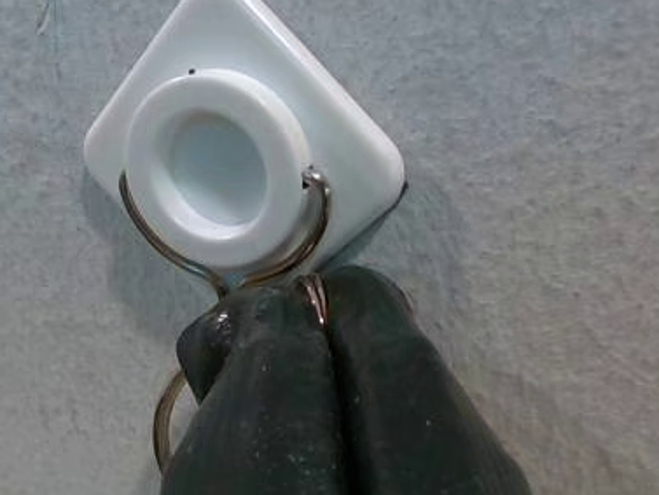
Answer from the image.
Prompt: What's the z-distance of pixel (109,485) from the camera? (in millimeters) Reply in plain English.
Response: Around 149 mm.

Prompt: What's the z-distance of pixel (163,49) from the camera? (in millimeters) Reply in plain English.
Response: Around 102 mm.

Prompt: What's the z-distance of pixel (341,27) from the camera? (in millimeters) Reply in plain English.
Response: Around 95 mm.

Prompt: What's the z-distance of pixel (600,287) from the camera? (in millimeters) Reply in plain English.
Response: Around 96 mm.

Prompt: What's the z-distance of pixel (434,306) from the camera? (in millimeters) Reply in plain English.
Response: Around 105 mm.

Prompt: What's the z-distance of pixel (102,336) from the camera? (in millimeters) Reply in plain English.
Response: Around 133 mm.

